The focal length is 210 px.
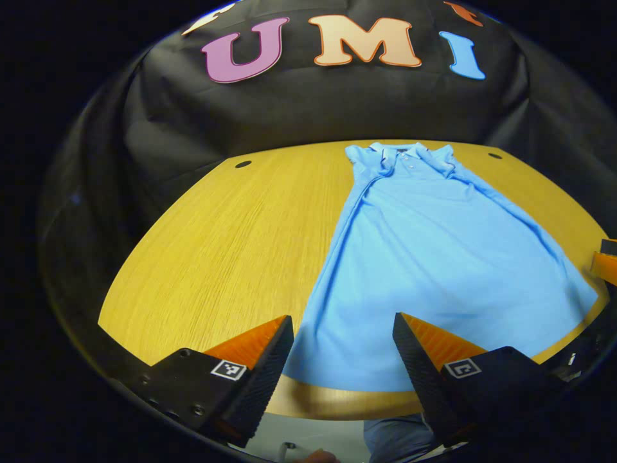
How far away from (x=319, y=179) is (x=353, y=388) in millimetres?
390

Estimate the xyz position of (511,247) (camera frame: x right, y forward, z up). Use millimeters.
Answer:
(263, 169, -23)

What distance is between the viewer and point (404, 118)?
20.57 inches

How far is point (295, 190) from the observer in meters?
0.380

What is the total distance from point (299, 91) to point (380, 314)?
67.7 centimetres

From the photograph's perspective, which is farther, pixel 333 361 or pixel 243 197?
pixel 243 197

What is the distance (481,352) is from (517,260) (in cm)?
19.6

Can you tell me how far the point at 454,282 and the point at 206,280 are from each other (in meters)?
0.293

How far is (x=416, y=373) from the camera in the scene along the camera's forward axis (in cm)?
7.4

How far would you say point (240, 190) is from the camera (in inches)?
17.14

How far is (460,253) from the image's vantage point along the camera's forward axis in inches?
7.46

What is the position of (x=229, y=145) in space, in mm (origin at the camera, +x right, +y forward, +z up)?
(-305, 657, 355)

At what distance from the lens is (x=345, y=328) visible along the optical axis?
0.532 feet

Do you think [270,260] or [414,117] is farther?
[414,117]

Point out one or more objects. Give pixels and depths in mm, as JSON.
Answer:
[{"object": "blue shirt", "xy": [434, 257], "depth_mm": 197}, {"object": "wooden counter", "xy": [222, 244], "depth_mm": 292}]

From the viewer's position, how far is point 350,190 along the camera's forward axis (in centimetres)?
34.6

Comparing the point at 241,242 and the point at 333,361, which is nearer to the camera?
the point at 333,361

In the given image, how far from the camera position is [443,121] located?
494 mm
